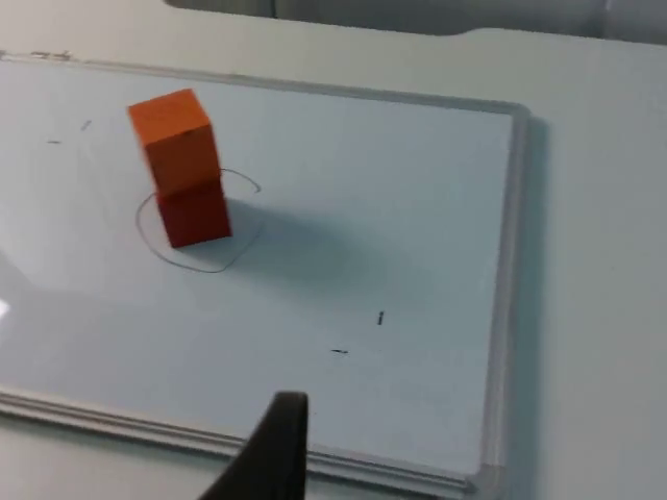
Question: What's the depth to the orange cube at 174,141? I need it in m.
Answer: Approximately 0.434 meters.

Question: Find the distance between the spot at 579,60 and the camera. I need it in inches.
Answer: The camera is 26.5 inches from the spot at 579,60.

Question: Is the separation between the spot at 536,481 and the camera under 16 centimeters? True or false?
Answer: false

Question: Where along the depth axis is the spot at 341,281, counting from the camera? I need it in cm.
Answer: Estimated at 47.6 centimeters.

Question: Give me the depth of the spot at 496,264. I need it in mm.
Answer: Its depth is about 483 millimeters.

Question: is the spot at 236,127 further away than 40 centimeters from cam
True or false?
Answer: true

